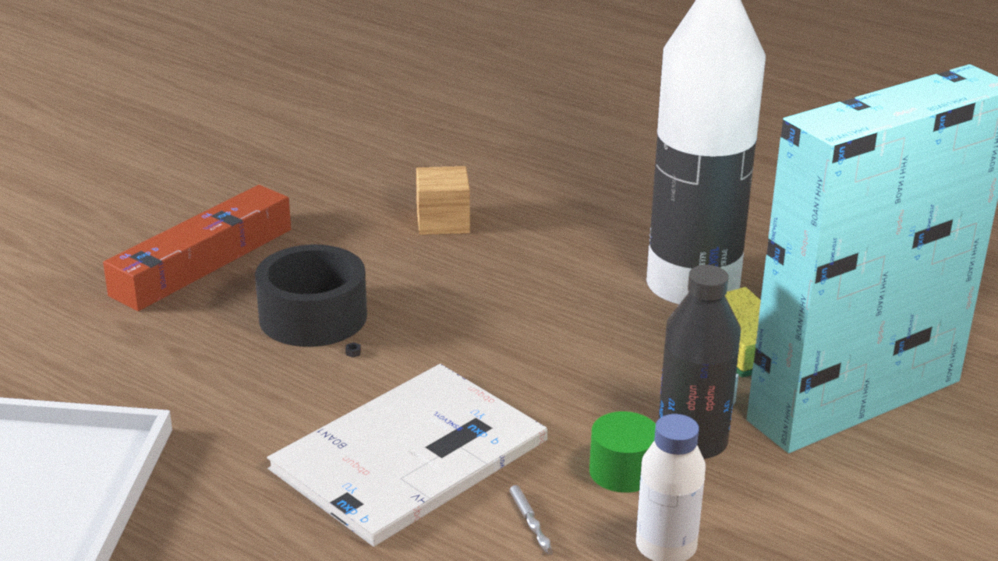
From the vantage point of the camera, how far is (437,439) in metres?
1.196

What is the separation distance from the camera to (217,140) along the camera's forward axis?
1673 millimetres

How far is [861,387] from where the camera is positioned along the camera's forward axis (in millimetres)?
1217

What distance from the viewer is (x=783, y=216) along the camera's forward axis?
1127mm

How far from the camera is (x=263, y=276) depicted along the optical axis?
4.381 feet

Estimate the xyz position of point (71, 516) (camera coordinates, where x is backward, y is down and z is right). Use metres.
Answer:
(-1.125, 0.176, -0.319)

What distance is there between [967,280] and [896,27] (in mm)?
835

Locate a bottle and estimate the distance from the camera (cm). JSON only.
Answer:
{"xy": [702, 359], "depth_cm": 114.6}

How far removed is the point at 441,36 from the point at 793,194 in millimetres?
913

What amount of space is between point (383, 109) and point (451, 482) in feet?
2.300

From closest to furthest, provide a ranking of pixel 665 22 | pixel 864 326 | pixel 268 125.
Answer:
pixel 864 326
pixel 268 125
pixel 665 22

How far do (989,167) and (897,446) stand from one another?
234mm

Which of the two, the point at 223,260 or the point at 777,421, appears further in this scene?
the point at 223,260

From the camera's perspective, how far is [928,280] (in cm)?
119.9

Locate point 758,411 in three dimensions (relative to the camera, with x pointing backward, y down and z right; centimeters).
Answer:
(-122.3, 10.6, 21.0)

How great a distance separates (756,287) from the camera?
142.1 centimetres

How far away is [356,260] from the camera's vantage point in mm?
1360

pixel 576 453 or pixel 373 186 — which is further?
pixel 373 186
